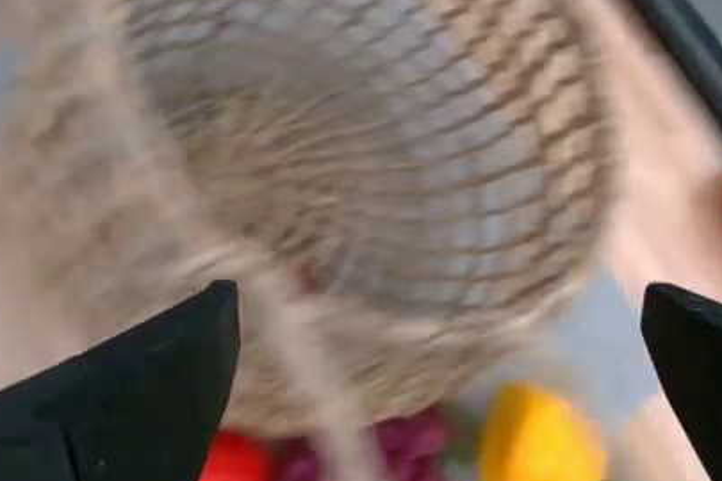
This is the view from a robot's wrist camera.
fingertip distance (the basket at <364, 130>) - 0.36 m
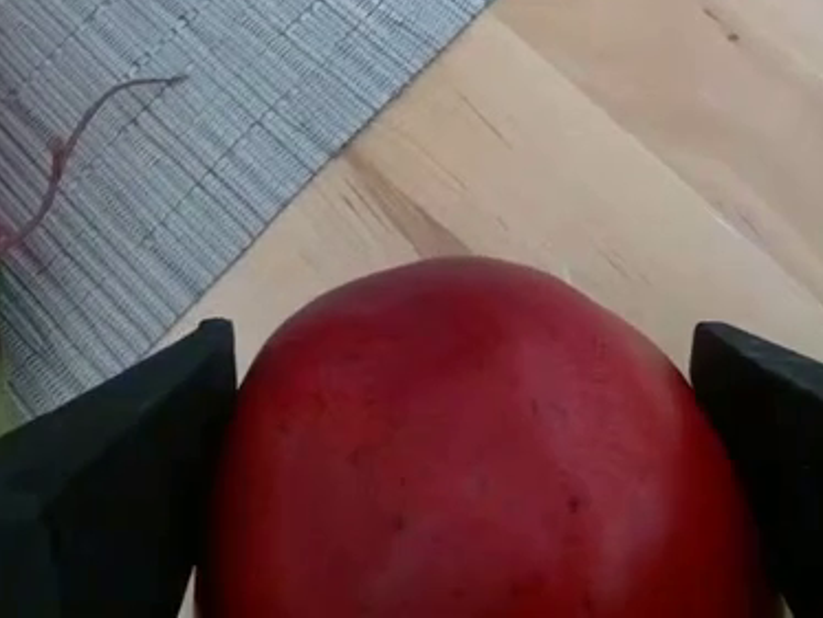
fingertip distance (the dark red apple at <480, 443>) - 0.04 m
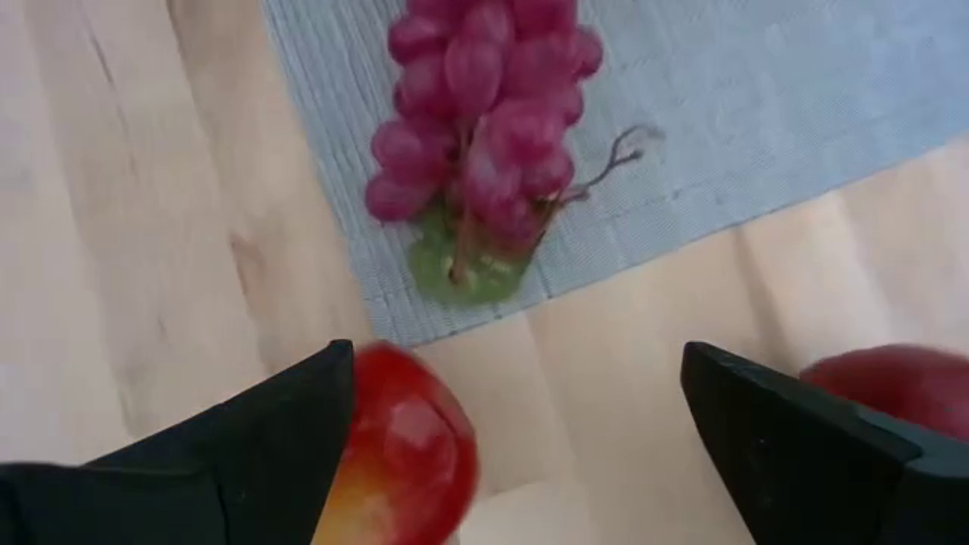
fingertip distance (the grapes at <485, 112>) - 0.07 m
